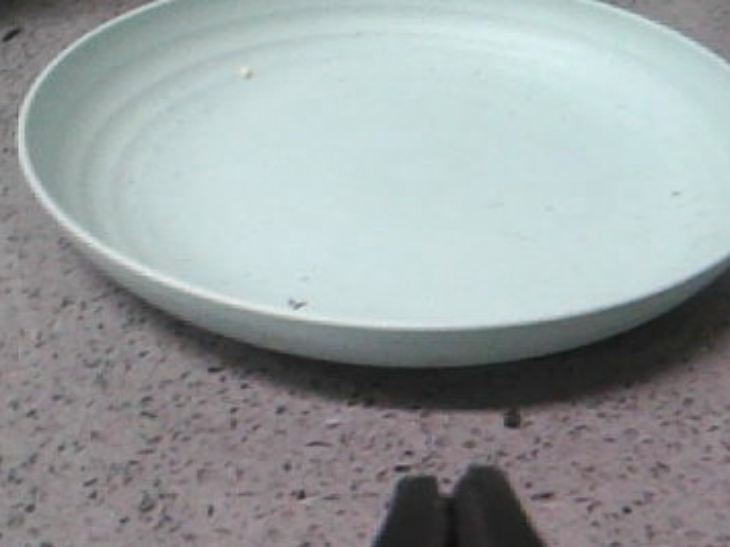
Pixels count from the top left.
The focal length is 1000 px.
What's the spatial distance between the empty pale green plate @ (x=406, y=153) and the spot at pixel (x=704, y=362)?
11.2 centimetres
Depth estimate for the empty pale green plate @ (x=406, y=153), please.
29.8 centimetres
What is the depth value of the spot at pixel (x=214, y=410)?
21.6 centimetres
